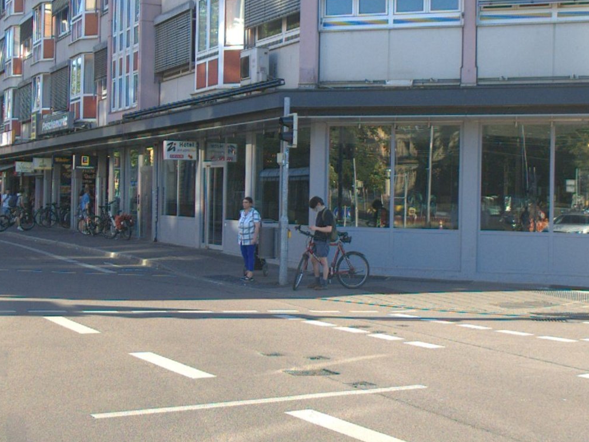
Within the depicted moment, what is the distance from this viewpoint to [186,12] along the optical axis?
88.2 feet

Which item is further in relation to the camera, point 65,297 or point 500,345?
point 65,297

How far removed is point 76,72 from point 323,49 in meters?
19.0

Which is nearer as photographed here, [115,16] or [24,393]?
[24,393]

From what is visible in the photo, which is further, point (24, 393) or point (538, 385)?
point (538, 385)

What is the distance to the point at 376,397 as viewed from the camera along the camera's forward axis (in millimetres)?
7626

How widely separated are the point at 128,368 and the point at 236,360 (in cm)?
108

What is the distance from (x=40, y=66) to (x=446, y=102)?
89.8 ft

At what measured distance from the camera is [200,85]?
82.9 ft

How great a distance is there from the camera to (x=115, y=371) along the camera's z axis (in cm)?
833

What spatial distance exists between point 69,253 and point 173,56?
21.9 feet

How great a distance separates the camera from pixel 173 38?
27.8 meters

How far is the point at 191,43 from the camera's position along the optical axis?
26.5m

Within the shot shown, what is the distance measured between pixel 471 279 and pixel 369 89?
163 inches

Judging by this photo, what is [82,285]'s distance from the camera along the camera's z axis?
16193 millimetres

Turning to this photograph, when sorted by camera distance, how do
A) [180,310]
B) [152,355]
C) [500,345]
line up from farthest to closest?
[180,310]
[500,345]
[152,355]

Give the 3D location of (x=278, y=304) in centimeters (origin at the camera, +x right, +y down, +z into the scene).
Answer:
(-25, 121, 1445)

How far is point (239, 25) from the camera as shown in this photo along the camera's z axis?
23934 mm

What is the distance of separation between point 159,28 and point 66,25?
553 inches

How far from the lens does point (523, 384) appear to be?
8.39 meters

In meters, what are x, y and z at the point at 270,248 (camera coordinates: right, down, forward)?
(-0.47, 0.50, 18.46)

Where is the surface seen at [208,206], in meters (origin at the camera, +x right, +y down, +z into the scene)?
(-2.36, -0.38, 25.97)

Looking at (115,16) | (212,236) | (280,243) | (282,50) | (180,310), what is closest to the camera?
(180,310)
